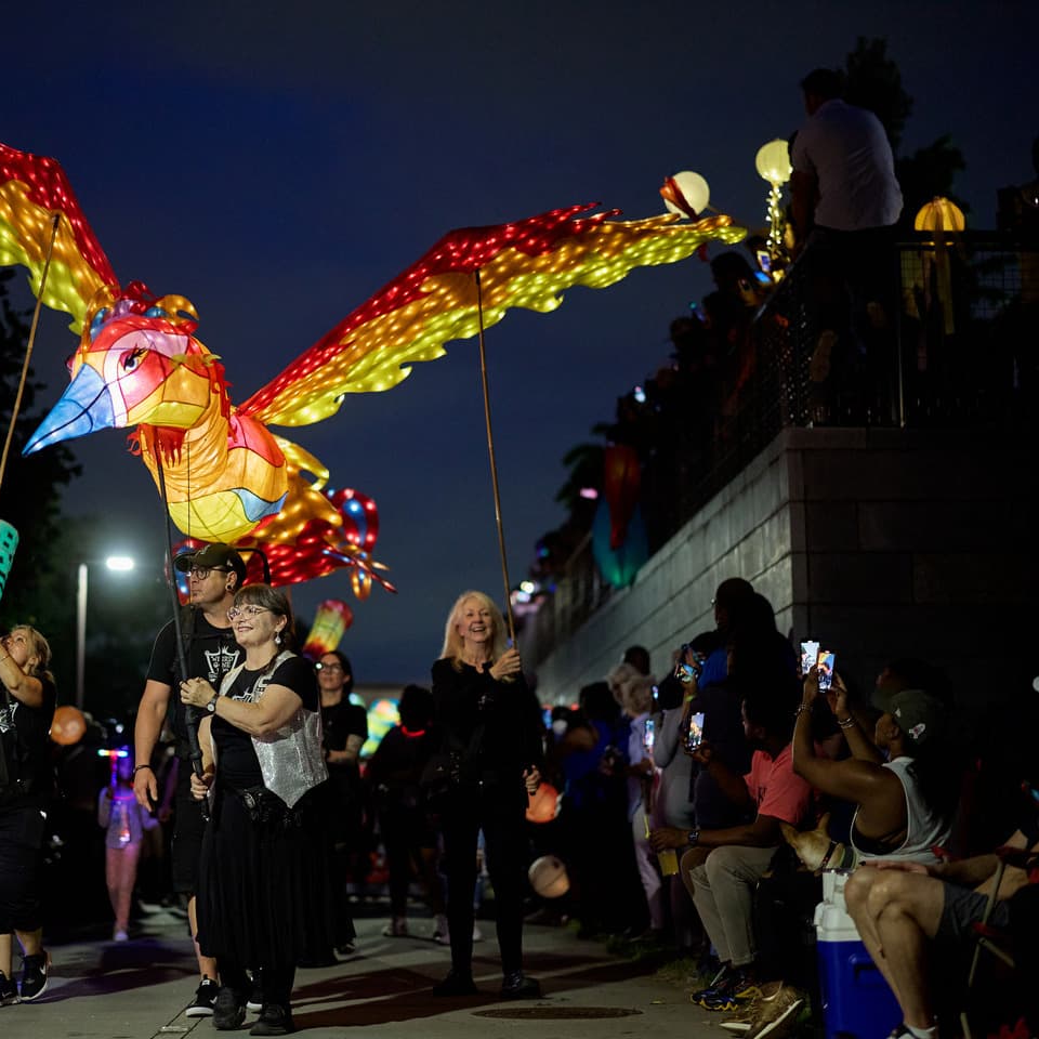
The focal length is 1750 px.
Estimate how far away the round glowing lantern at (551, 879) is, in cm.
963.3
